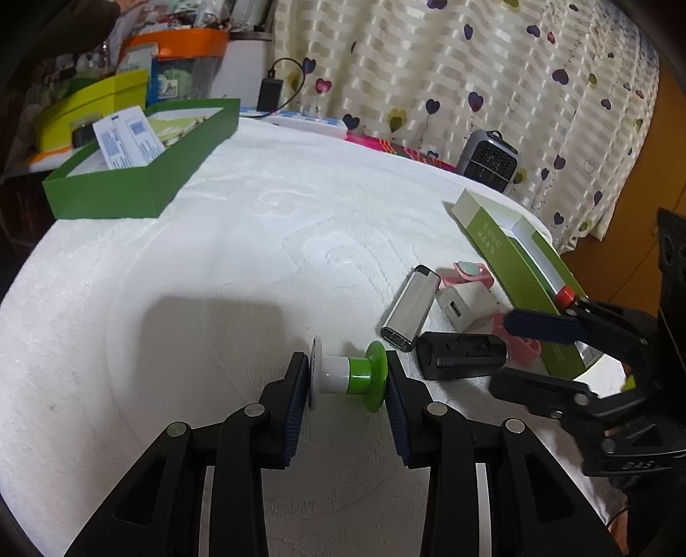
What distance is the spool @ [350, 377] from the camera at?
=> 0.102 meters.
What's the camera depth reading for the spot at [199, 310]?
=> 0.125 meters.
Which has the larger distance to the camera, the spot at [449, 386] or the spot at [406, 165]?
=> The spot at [406, 165].
